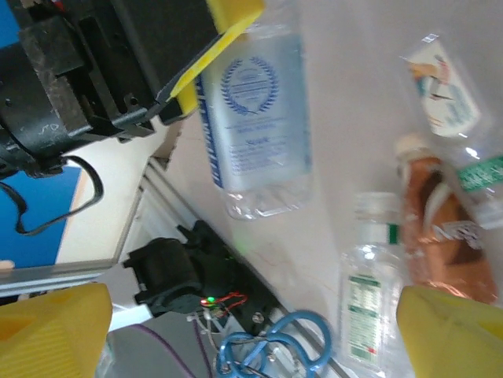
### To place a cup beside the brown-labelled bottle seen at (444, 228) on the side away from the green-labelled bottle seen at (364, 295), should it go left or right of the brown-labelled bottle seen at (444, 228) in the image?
right

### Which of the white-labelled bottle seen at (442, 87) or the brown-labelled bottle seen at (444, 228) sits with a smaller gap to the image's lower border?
the brown-labelled bottle

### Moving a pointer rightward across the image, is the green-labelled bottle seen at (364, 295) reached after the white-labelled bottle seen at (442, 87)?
no

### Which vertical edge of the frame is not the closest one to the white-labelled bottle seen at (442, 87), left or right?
left

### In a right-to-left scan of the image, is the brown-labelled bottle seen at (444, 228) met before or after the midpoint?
before

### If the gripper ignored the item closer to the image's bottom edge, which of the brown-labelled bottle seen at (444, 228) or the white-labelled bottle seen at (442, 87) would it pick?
the white-labelled bottle

